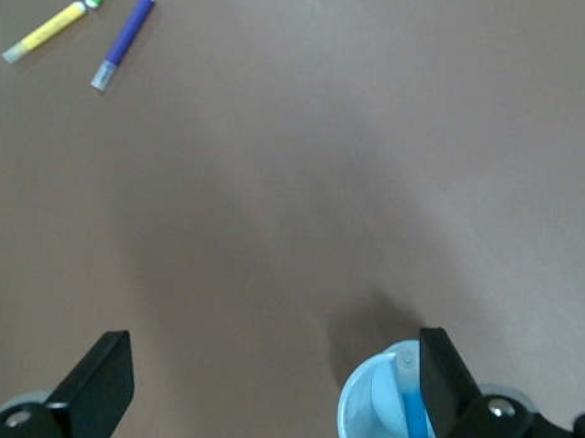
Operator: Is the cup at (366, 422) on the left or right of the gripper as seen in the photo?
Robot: right
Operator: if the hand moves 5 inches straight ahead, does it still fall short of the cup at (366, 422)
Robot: yes
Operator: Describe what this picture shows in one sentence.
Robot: A robot gripper's two black fingers are seen over a plain brownish-grey surface, with a light blue cup holding a blue object by the right finger and two markers, one yellow and one blue-purple, at the top left.
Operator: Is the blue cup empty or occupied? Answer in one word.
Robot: Occupied
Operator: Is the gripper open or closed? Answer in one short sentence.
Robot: The gripper is open.
